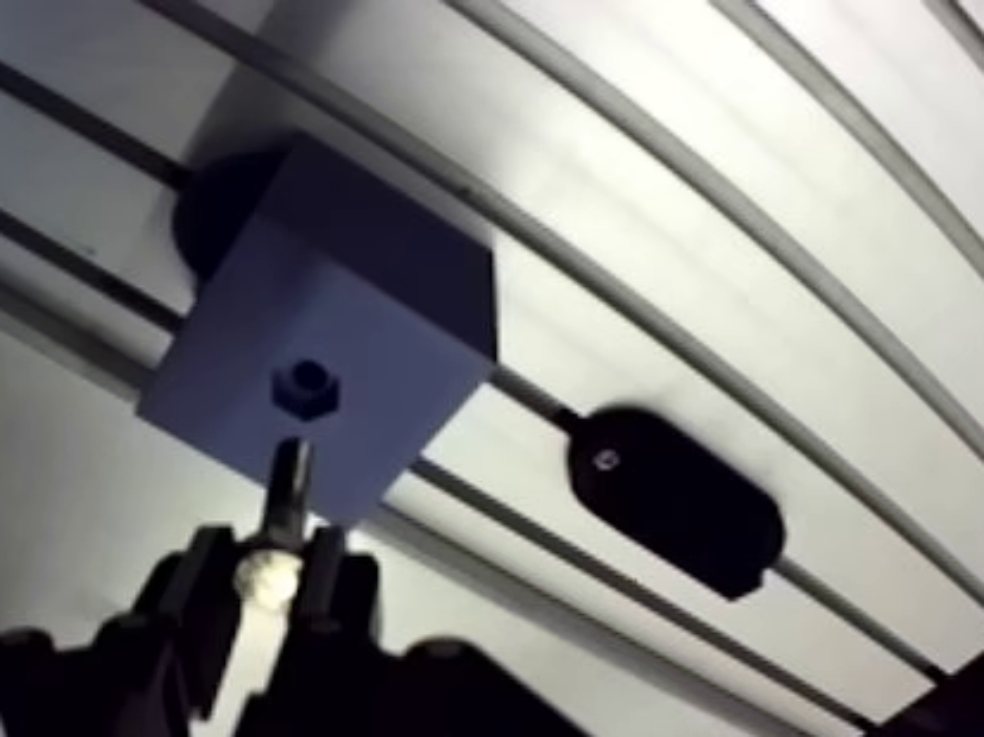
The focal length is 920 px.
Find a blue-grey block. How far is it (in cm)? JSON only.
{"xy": [348, 291], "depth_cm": 22.6}
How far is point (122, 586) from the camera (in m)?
0.38
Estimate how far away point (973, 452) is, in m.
0.33
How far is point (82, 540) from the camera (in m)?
0.36
